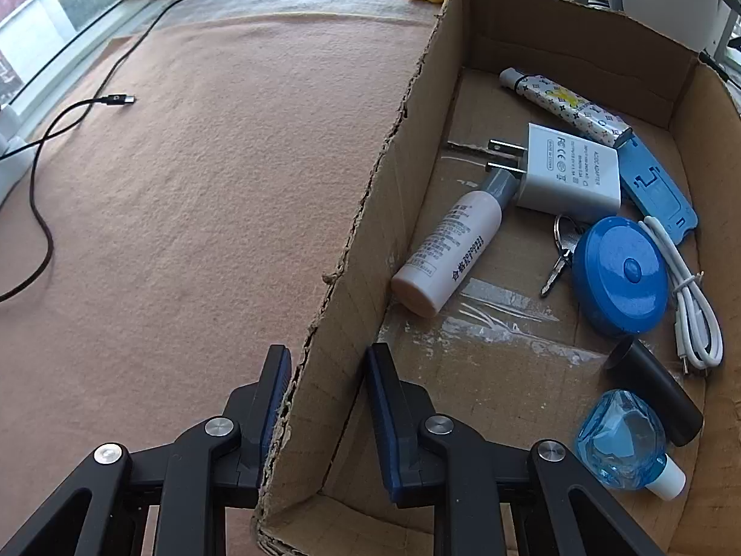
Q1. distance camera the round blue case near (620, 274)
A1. Its depth is about 0.111 m.

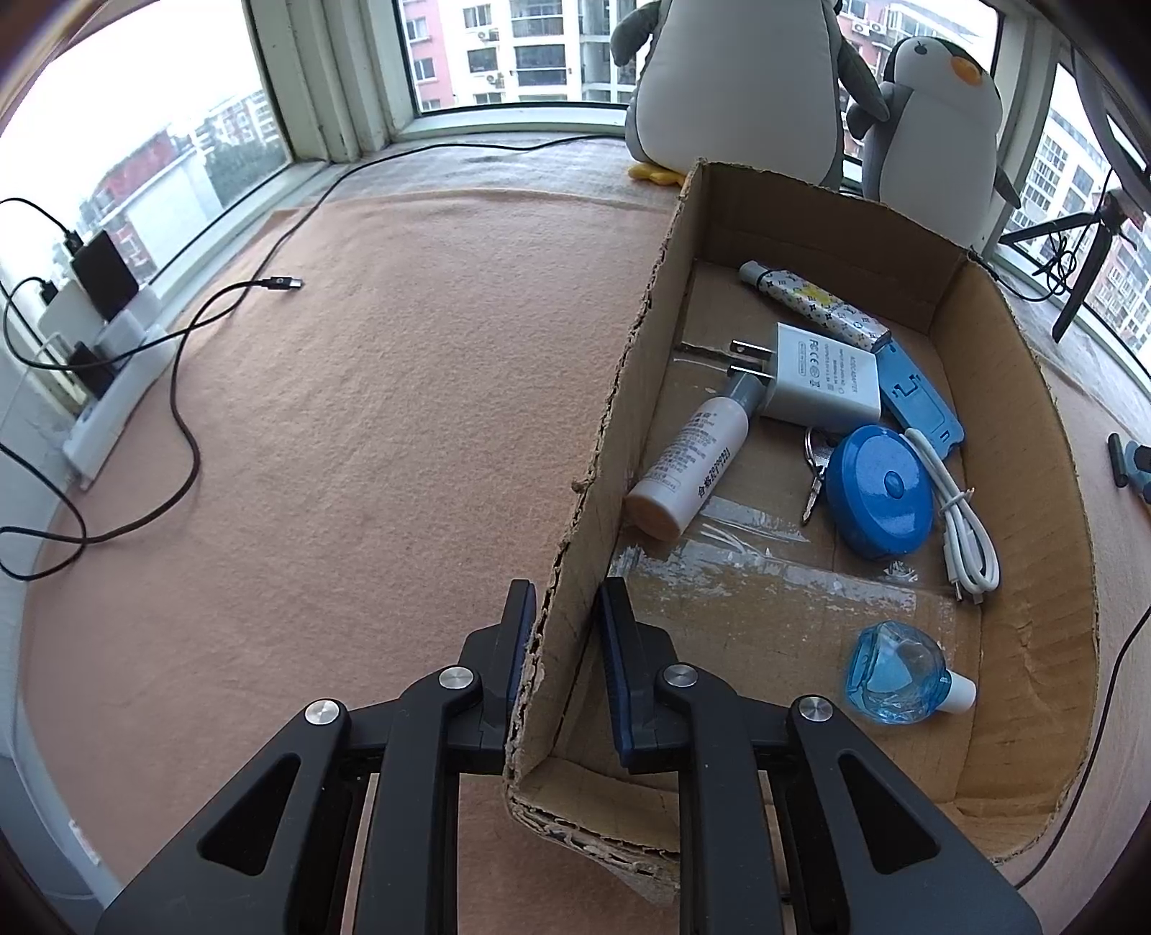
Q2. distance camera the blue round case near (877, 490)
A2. Its depth is about 0.126 m.

